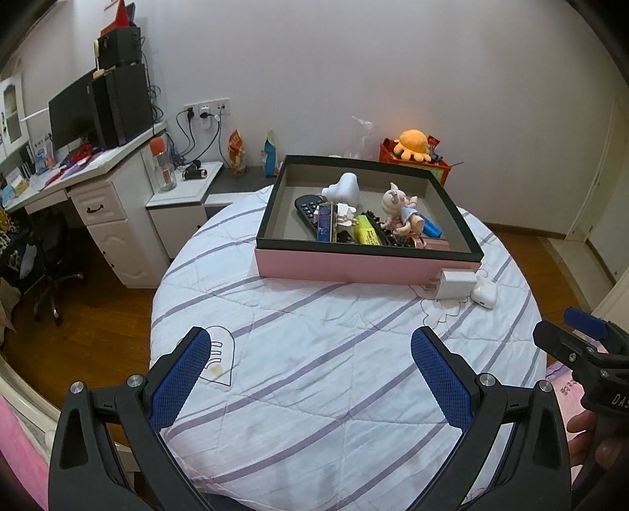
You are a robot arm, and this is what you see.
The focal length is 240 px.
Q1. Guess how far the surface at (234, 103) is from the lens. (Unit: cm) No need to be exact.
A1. 97 cm

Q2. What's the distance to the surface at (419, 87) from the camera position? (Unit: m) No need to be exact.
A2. 0.90 m

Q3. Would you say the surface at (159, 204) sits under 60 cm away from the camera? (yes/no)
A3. no

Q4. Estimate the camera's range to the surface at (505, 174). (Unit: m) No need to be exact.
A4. 1.21 m

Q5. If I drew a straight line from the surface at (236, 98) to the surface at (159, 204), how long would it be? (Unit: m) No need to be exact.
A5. 0.62 m

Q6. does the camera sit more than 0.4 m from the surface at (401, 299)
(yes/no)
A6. no

